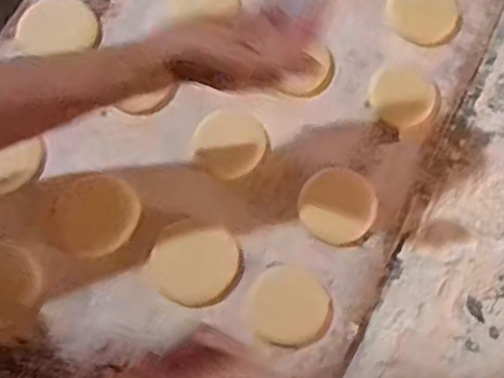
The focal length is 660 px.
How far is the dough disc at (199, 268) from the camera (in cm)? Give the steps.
Endpoints: (145, 265), (241, 265)
Physical span ≈ 8.4 cm
Span in pixels = 241 − 145 = 96 px
Distance from the camera = focal length × physical span / span in pixels = 660 × 8.4 / 96 = 57.8 cm
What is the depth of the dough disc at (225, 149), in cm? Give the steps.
Endpoints: (190, 145), (269, 145)
Physical span ≈ 7.3 cm
Span in pixels = 269 − 190 = 79 px
Distance from the camera = focal length × physical span / span in pixels = 660 × 7.3 / 79 = 61.0 cm
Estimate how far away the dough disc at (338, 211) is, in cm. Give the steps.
Endpoints: (297, 206), (378, 206)
Physical span ≈ 7.4 cm
Span in pixels = 378 − 297 = 81 px
Distance from the camera = focal length × physical span / span in pixels = 660 × 7.4 / 81 = 60.3 cm
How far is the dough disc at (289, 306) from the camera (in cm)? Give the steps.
Endpoints: (246, 306), (332, 306)
Physical span ≈ 7.3 cm
Span in pixels = 332 − 246 = 86 px
Distance from the camera = focal length × physical span / span in pixels = 660 × 7.3 / 86 = 56.0 cm
